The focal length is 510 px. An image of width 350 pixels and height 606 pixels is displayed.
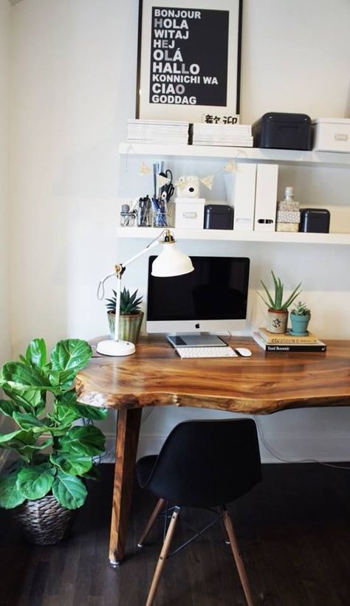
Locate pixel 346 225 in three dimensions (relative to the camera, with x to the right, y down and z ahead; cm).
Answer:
(92, -41, 271)

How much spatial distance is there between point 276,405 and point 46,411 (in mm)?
1494

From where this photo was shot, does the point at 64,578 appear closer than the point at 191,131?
Yes

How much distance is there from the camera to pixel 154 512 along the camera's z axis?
205 cm

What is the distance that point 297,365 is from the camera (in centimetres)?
229

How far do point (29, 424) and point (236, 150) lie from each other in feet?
4.96

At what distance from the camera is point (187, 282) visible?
244 cm

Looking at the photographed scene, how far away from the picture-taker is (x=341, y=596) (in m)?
1.92

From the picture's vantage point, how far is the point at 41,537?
6.91 feet

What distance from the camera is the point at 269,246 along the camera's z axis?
272cm

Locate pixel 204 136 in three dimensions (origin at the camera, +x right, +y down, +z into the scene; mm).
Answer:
(134, -761, 2322)

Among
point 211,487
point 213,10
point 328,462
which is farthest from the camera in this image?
point 328,462

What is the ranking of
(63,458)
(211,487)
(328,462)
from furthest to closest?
(328,462), (63,458), (211,487)

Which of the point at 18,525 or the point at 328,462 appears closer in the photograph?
the point at 18,525

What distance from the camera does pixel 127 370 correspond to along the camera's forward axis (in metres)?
2.08

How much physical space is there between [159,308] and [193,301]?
0.17 meters

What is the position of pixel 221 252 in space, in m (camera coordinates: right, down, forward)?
(0.25, -0.27, 2.71)

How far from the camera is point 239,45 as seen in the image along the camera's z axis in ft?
8.17

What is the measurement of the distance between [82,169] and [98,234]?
0.33 m

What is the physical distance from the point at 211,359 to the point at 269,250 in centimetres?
76

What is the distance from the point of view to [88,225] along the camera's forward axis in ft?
8.61

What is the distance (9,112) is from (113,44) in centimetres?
61

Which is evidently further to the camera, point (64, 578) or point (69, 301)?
point (69, 301)
